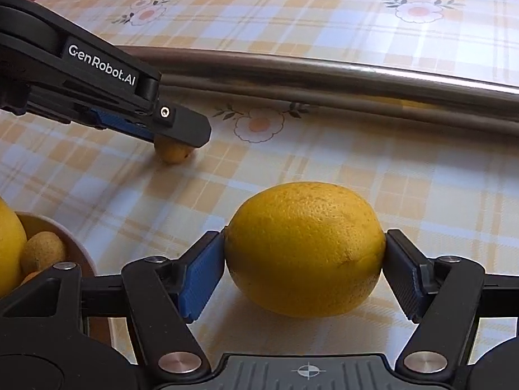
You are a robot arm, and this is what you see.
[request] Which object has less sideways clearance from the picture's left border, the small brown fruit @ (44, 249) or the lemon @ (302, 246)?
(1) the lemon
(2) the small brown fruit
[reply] (2)
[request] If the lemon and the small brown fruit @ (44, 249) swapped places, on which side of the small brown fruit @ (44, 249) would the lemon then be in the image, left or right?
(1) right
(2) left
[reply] (2)
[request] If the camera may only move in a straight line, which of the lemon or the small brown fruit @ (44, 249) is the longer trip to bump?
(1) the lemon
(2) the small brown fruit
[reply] (2)
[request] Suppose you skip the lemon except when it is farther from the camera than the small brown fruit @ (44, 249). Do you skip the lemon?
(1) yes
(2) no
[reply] (1)
